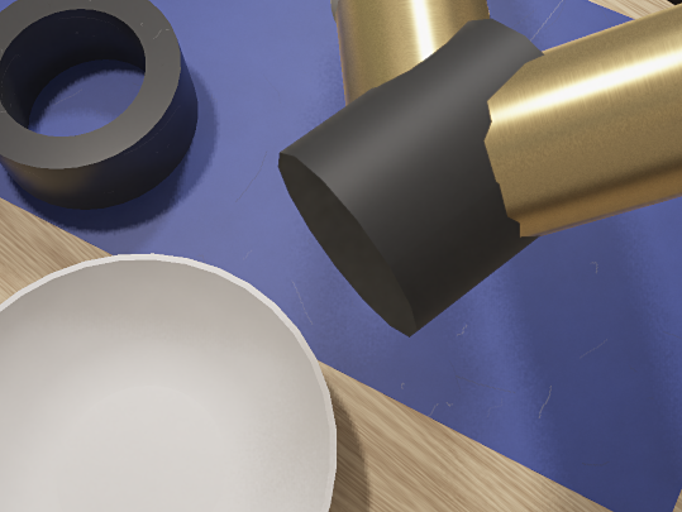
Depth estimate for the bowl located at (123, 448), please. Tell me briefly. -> The z-distance from the camera to the bowl located at (123, 448) is 0.483 m.
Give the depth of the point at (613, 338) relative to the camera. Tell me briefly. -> Seen from the camera, the point at (613, 338) lies at a depth of 0.494 m.
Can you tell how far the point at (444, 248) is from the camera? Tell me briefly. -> From where the picture was taken, the point at (444, 248) is about 0.267 m away.
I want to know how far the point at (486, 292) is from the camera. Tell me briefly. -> From where the picture was taken, the point at (486, 292) is about 0.506 m away.
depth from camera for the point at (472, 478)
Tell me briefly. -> The point at (472, 478) sits 0.472 m from the camera.
